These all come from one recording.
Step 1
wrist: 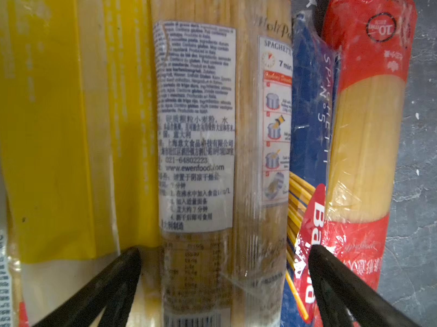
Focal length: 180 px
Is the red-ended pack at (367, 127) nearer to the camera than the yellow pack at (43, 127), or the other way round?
The yellow pack
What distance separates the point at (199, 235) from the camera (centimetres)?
8.6 cm
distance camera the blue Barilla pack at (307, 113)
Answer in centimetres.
10.7 cm
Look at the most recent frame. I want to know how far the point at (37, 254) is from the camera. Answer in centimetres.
9.2 cm
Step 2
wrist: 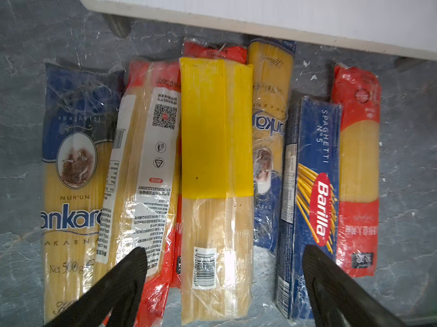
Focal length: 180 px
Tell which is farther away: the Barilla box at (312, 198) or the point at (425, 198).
The point at (425, 198)
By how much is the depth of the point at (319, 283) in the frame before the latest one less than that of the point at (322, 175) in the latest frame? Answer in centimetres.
13.9 cm
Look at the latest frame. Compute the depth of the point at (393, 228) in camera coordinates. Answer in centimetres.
29.7 cm
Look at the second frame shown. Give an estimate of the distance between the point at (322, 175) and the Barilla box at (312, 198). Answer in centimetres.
3.1 cm
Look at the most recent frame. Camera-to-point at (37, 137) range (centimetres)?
22.5 cm
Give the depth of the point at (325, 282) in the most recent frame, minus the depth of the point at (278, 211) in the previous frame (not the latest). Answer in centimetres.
-2.1 cm
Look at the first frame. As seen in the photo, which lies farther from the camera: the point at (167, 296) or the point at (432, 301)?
The point at (432, 301)
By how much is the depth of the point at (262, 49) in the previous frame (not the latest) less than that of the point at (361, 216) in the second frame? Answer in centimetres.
16.3 cm
